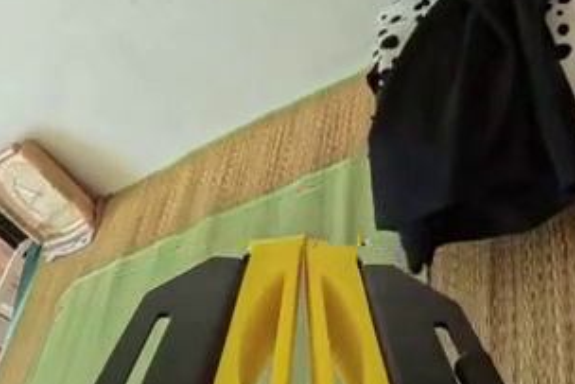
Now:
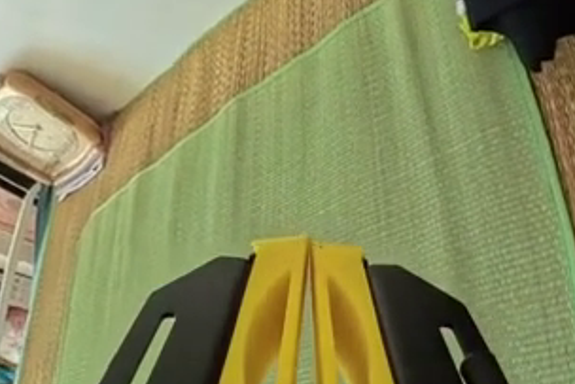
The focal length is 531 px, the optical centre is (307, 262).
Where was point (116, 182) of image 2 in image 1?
[100, 260]
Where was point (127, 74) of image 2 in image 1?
[126, 165]
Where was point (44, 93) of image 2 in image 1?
[51, 167]
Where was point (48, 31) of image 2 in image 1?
[64, 115]
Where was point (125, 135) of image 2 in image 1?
[115, 218]
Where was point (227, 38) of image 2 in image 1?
[215, 159]
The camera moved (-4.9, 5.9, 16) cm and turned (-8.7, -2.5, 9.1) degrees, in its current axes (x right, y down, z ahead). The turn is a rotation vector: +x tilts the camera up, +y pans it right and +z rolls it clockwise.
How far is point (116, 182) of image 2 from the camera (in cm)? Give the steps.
Match in image 1: (100, 260)
Lens distortion: too large to triangulate
Depth by eye ~ 121.2 cm
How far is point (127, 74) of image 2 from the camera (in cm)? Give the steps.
Match in image 1: (126, 165)
Lens distortion: too large to triangulate
Depth by eye ~ 118.5 cm
